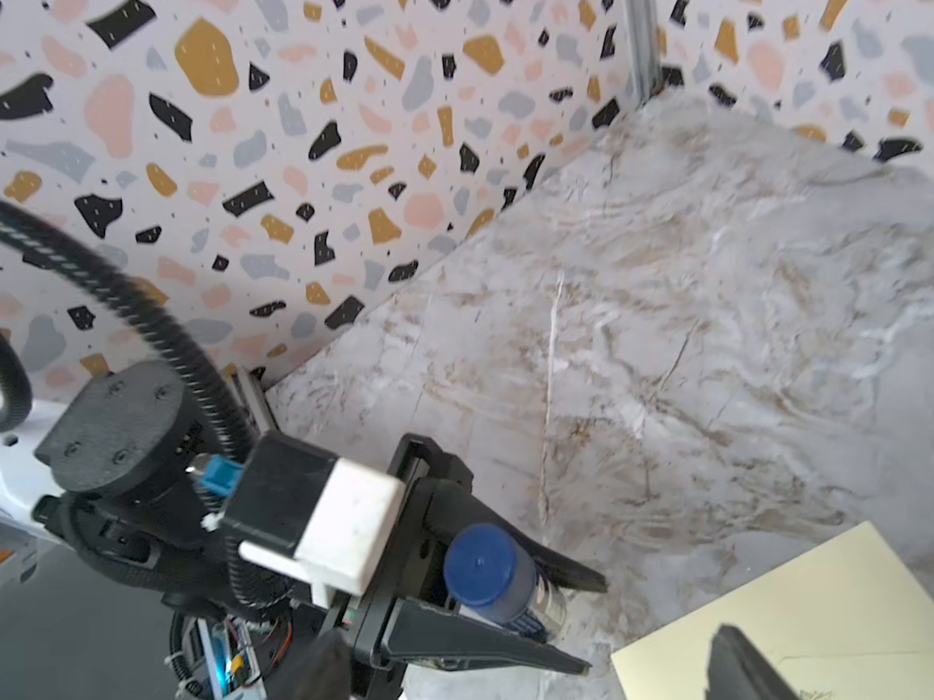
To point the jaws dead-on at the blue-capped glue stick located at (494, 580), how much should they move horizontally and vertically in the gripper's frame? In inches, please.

left: 0.4, then down: 2.1

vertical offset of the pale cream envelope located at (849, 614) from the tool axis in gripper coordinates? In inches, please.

down: 9.6

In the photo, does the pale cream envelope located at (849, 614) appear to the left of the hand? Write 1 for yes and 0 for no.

0

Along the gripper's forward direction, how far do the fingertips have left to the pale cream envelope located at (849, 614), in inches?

7.8

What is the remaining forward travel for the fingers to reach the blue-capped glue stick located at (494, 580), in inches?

2.5

